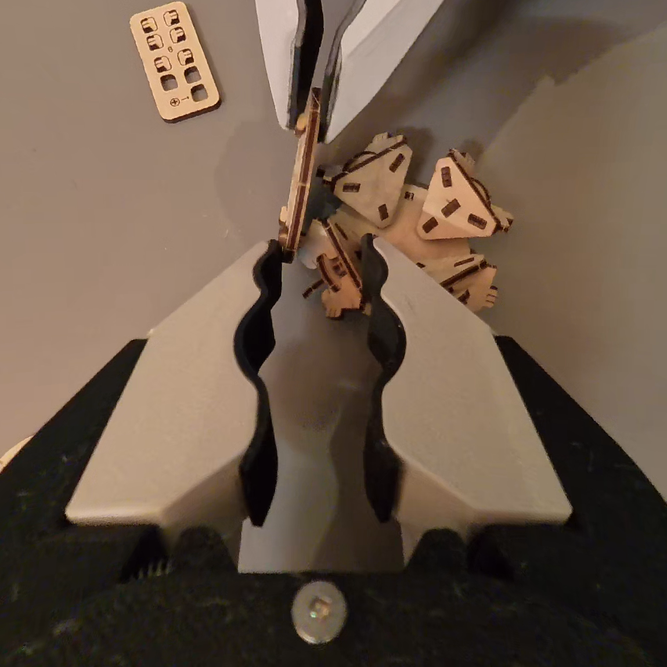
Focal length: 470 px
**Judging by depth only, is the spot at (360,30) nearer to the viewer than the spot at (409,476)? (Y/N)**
N

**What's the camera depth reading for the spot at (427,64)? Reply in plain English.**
Approximately 18.6 cm.

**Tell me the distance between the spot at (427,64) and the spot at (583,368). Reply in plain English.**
~13.5 cm

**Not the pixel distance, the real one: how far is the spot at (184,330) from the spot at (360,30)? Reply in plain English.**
Looks like 7.8 cm.

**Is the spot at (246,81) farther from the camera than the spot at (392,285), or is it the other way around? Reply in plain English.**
The more distant is the spot at (246,81).

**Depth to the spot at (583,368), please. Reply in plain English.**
Close to 16.7 cm.

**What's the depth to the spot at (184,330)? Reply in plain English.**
Its depth is about 9.7 cm.

